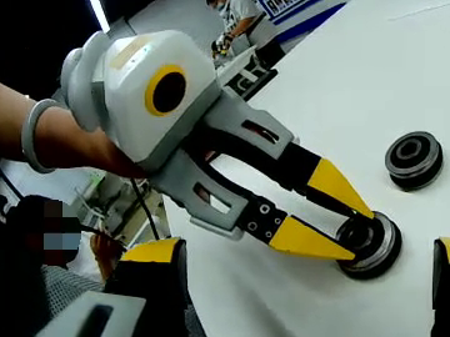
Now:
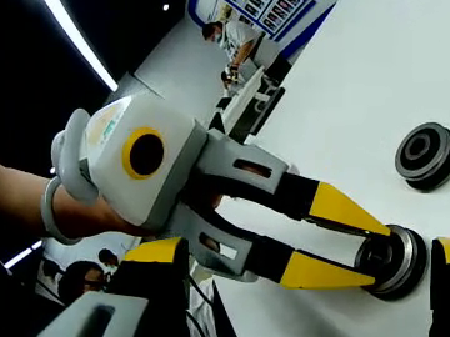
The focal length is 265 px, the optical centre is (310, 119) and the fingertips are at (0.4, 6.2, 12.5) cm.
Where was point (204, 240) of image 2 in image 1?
[198, 190]
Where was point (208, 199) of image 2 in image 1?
[208, 153]
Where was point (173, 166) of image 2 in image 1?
[185, 111]
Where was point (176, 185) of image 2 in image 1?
[183, 131]
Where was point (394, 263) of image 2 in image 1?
[373, 245]
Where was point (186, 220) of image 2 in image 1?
[183, 167]
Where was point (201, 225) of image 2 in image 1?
[198, 175]
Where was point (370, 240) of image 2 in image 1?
[352, 220]
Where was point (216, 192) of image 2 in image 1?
[214, 148]
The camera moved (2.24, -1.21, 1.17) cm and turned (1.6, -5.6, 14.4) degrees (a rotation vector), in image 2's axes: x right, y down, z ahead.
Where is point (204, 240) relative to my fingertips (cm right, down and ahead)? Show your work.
In image 1: (198, 190)
Lens distortion: too large to triangulate
Depth: about 13.7 cm
Right of the camera: about -6.3 cm
Down from the camera: about 7.2 cm
Offset = (right, down, depth) - fingertips = (-6.3, 7.2, 13.7) - (0.4, 6.2, 12.5) = (-6.7, 1.0, 1.2) cm
Between the fingers? no
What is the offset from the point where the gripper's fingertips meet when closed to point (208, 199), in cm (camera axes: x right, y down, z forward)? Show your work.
In image 1: (208, 153)
Lens distortion: too large to triangulate
Depth: about 16.6 cm
Right of the camera: about -7.0 cm
Down from the camera: about 5.5 cm
Offset = (right, down, depth) - fingertips = (-7.0, 5.5, 16.6) - (0.4, 6.2, 12.5) = (-7.4, -0.7, 4.1) cm
Between the fingers? no
